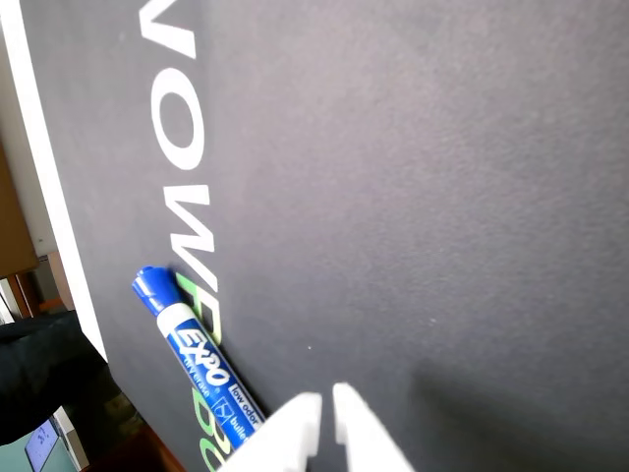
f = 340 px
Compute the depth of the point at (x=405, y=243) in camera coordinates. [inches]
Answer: About 3.4 inches.
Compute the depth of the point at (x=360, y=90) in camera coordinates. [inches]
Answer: About 3.3 inches.
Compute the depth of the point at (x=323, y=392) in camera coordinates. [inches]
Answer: About 5.0 inches.
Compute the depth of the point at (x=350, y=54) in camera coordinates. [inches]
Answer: About 3.2 inches.
